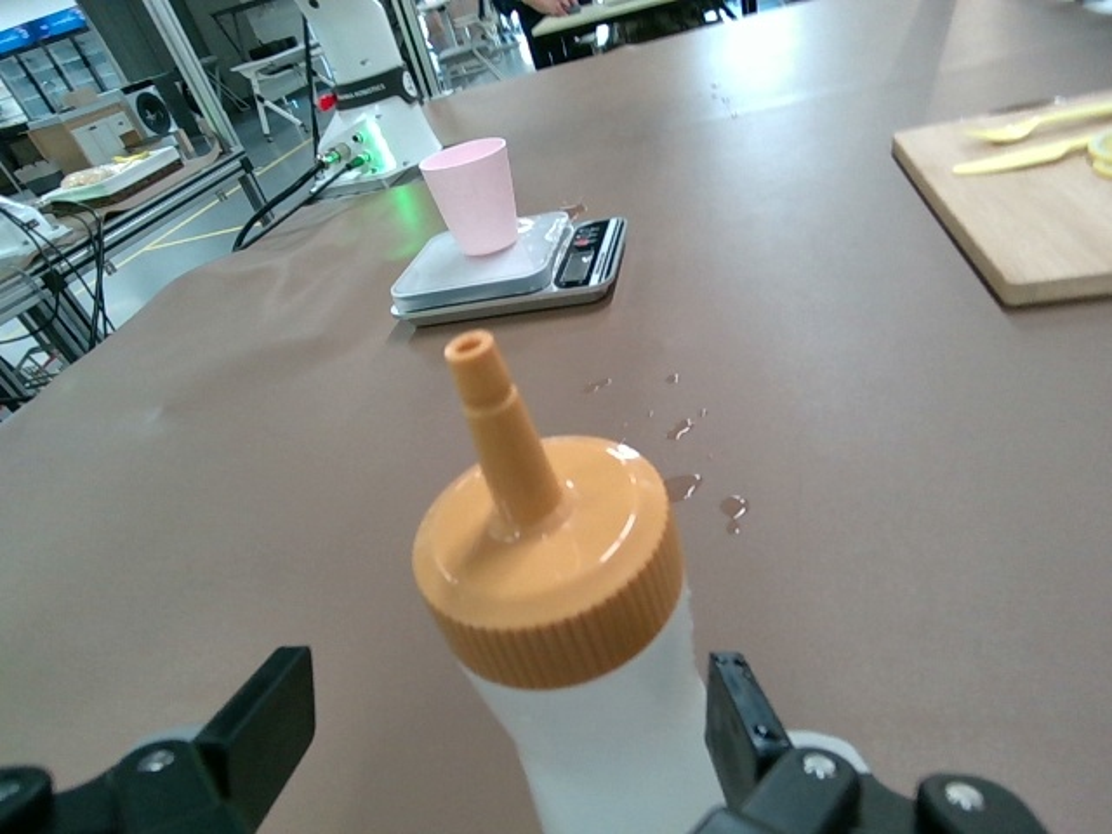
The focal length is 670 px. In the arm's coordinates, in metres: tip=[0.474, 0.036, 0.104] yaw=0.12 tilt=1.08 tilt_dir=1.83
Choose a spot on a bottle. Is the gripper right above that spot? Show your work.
Bottle: at (549, 556)
Where the gripper would land: (516, 664)
Gap right in the picture ≈ 0.023 m
Gap up in the picture ≈ -0.016 m (measured in the arm's xy plane; from this camera angle, the point appears above the landing spot)
Picture right, in the arm's axes = (cos(yaw), sin(yaw)) = (cos(0.12), sin(0.12)) = (0.993, 0.120)
Picture up, in the arm's axes = (-sin(yaw), cos(yaw)) = (-0.120, 0.993)
Move = gap right × picture right + gap up × picture up = 0.023 × (0.993, 0.120) + (-0.016) × (-0.120, 0.993) = (0.025, -0.013) m
New position = tip + move = (0.474, 0.036) + (0.025, -0.013) = (0.499, 0.023) m
Length of the move = √(0.025² + (-0.013)²) = 0.028 m
Lined up (within 0.02 m)? 0.028 ≥ 0.02, so no
